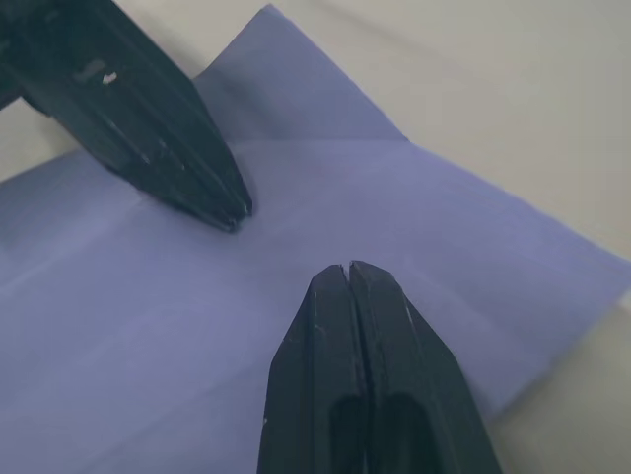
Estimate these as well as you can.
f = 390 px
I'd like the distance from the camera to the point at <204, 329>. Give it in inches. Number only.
3.8
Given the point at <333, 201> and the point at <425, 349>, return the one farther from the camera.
point at <333, 201>
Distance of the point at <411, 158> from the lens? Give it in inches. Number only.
4.6
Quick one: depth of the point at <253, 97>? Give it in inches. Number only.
5.1
